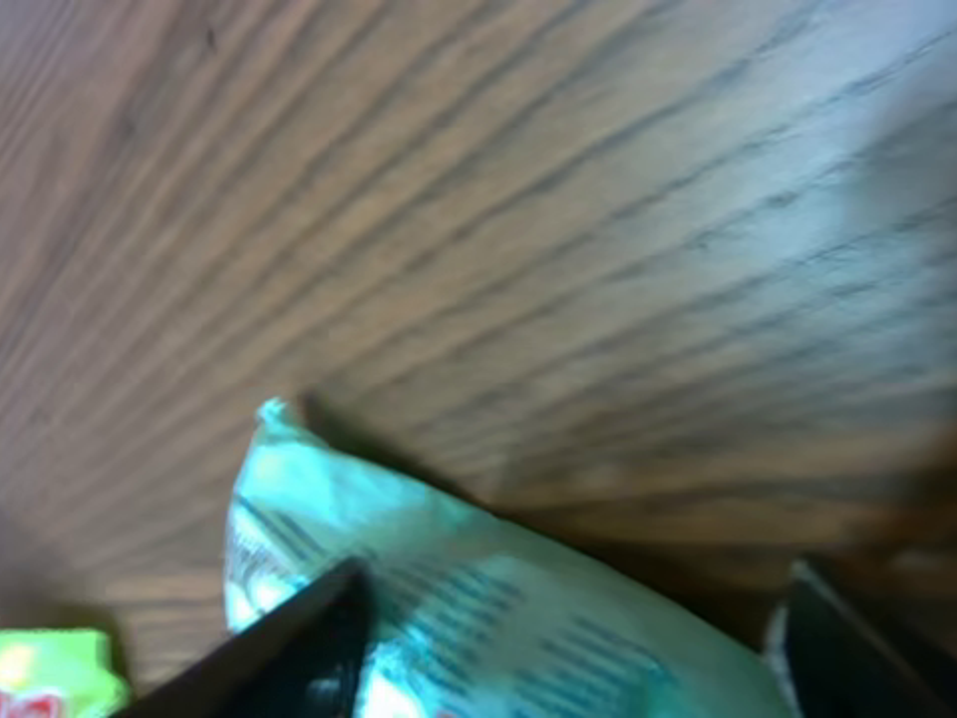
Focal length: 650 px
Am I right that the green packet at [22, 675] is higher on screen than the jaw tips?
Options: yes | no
no
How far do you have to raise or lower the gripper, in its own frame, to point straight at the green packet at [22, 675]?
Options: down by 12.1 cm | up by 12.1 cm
down by 12.1 cm
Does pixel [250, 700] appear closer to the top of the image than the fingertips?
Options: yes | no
no
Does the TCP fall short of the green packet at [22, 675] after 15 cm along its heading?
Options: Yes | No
No
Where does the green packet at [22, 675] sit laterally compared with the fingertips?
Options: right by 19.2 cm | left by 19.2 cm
left by 19.2 cm
